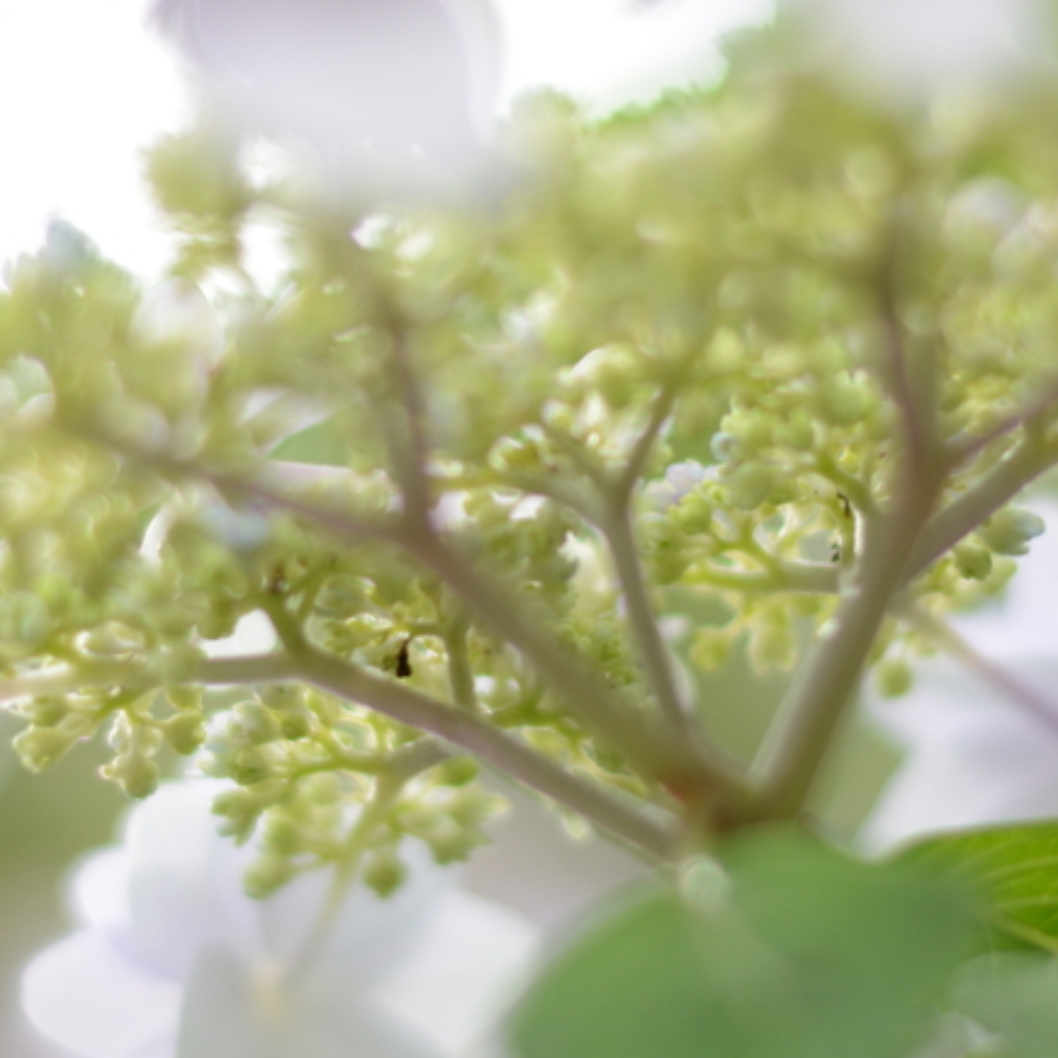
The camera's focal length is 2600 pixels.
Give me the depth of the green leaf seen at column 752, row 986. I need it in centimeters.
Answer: roughly 12.2 centimeters
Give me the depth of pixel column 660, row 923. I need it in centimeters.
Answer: roughly 12.7 centimeters
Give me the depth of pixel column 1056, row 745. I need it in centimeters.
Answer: roughly 20.5 centimeters
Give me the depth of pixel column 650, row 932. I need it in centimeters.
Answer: roughly 12.7 centimeters
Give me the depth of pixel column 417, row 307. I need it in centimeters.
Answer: roughly 14.1 centimeters
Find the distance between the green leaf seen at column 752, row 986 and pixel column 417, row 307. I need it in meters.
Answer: roughly 0.042 meters
